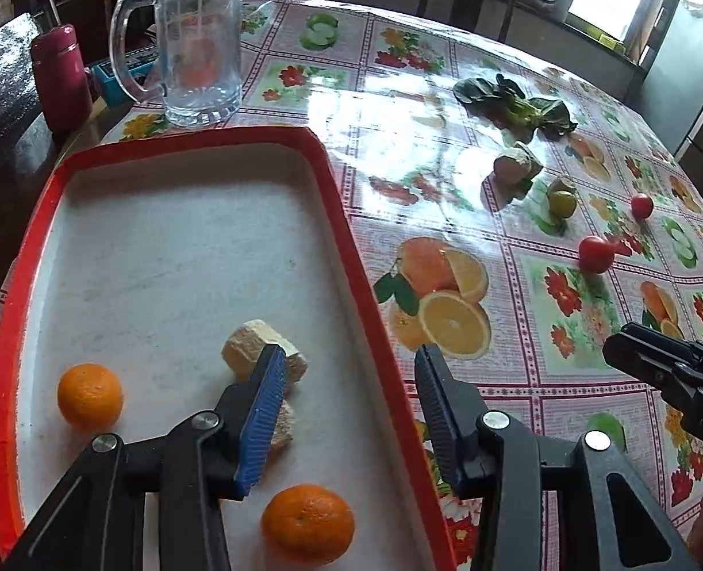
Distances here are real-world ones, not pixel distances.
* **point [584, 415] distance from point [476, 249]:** 14 centimeters
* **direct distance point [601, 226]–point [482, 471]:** 34 centimeters
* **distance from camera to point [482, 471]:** 7 centimeters
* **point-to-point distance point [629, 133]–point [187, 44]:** 65 centimeters
